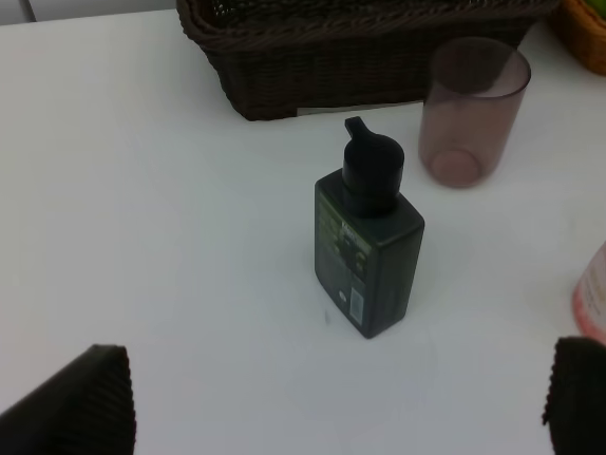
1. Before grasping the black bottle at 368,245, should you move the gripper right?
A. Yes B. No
A
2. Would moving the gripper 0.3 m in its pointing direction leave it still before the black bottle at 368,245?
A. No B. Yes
A
